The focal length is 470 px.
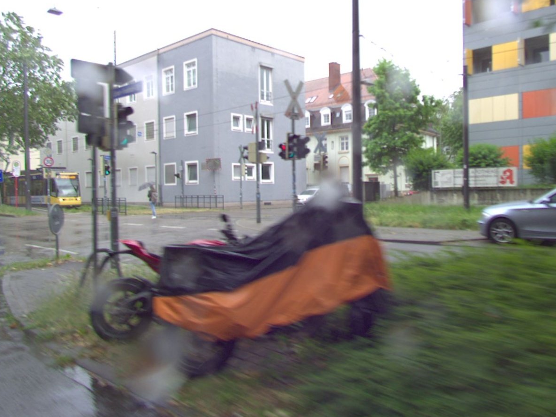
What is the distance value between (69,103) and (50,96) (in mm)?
1658

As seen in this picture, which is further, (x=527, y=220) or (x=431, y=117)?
(x=431, y=117)

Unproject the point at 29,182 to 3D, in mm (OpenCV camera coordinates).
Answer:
(-17145, -1785, 32832)

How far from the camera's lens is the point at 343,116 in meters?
62.5

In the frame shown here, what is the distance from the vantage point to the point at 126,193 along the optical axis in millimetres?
44361

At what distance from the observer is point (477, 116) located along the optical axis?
26.0 m

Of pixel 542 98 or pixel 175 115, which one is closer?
pixel 542 98

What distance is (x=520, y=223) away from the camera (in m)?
10.3

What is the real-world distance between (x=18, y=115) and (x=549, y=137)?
36.6 meters

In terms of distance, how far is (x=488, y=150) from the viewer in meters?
21.9

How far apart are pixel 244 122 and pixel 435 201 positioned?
1898cm

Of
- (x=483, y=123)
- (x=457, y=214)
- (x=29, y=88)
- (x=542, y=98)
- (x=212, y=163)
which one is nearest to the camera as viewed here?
(x=457, y=214)

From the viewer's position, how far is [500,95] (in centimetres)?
2507

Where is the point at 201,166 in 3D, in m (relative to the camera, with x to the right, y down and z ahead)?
(-5.87, -3.18, 36.36)

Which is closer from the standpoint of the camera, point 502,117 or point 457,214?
point 457,214

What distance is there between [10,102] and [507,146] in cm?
3526

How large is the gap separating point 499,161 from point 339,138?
42249 millimetres

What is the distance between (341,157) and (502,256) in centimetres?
5306

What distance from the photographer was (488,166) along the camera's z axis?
21106 mm

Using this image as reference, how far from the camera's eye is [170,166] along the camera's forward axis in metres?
39.3

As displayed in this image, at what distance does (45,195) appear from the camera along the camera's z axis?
3756 cm

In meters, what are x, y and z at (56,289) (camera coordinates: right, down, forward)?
(-13.50, 4.79, 29.23)

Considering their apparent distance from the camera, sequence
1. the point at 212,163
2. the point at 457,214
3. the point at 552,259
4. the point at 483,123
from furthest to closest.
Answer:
the point at 212,163, the point at 483,123, the point at 457,214, the point at 552,259
